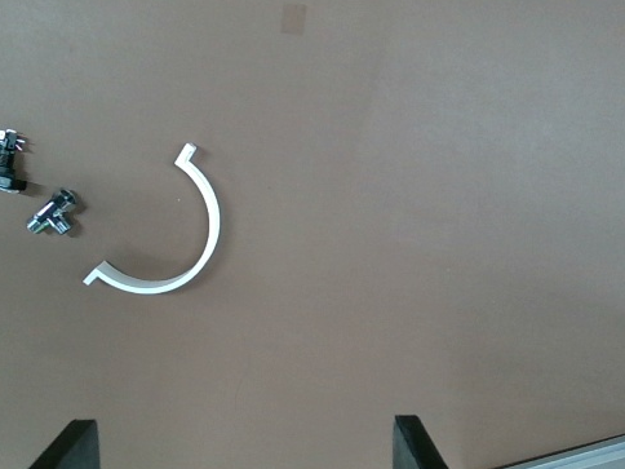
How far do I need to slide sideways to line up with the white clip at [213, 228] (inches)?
2.4 in left to line up with the white clip at [213, 228].
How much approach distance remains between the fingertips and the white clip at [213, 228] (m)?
0.381 m or so.
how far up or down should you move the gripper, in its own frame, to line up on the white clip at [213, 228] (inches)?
The gripper's vertical error to the white clip at [213, 228], expressed in its own frame, is 1.6 in up.
